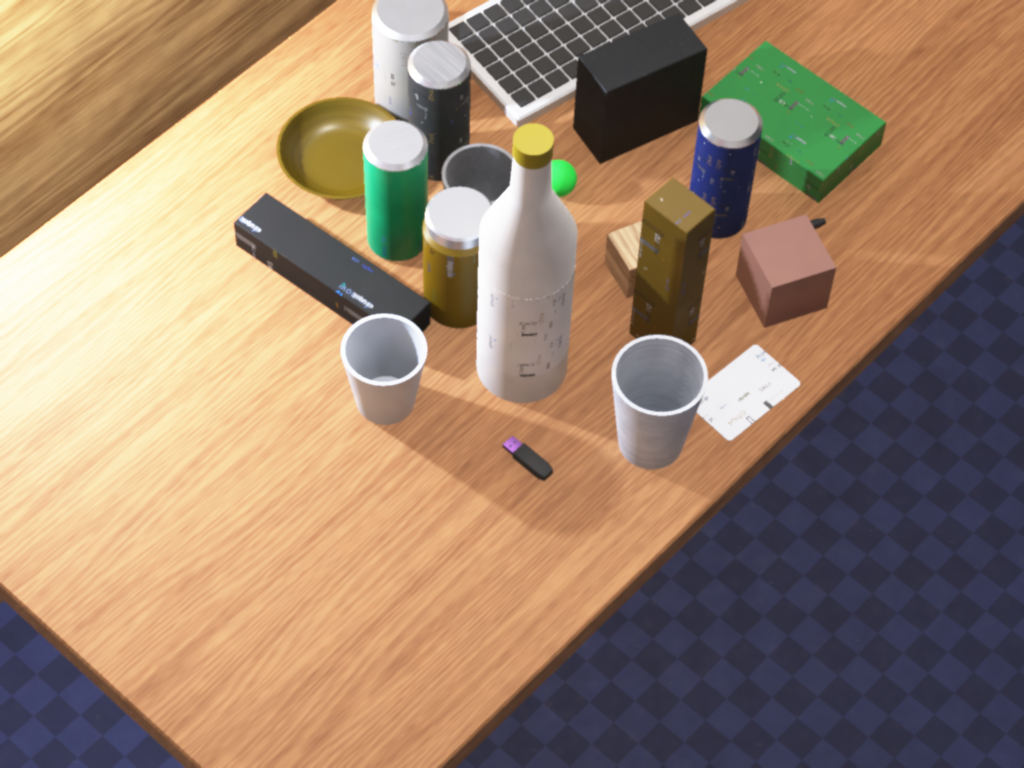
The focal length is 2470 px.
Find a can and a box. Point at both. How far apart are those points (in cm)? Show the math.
Can: pixel (726, 162), depth ≈ 205.5 cm
Box: pixel (801, 121), depth ≈ 218.1 cm
Gap across the image ≈ 9.0 cm
Depth gap = 218.1 − 205.5 = 12.6 cm
Distance = √(gap across the image² + depth gap²) = √(9.0² + 12.6²) = 15.5 cm
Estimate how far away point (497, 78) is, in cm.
222.1
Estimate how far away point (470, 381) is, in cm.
206.3
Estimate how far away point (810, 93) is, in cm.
219.8
